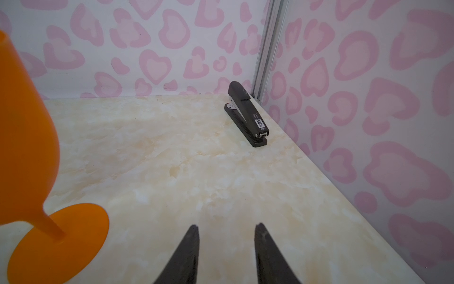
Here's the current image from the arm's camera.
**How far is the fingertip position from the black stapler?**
242 mm away.

